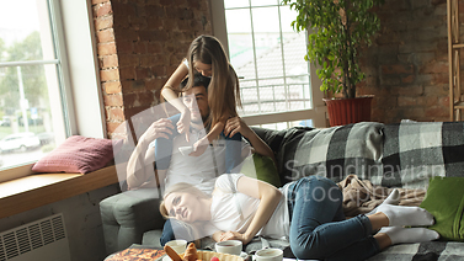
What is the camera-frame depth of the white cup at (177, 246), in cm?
172.4
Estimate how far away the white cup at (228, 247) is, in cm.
166.3
